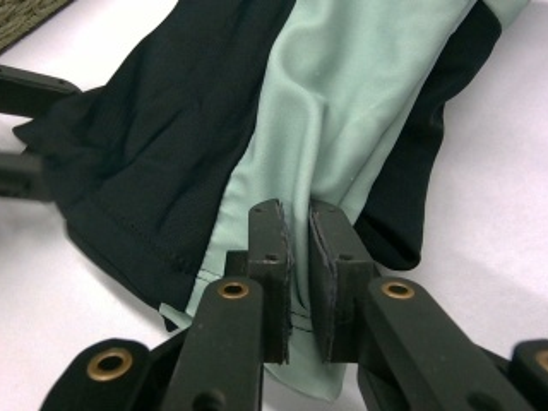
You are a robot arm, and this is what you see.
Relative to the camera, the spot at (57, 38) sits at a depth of 0.28 m.
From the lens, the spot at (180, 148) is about 0.15 m away.
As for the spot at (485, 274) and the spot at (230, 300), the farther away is the spot at (485, 274).
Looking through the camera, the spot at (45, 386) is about 0.13 m away.
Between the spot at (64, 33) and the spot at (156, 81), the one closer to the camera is the spot at (156, 81).
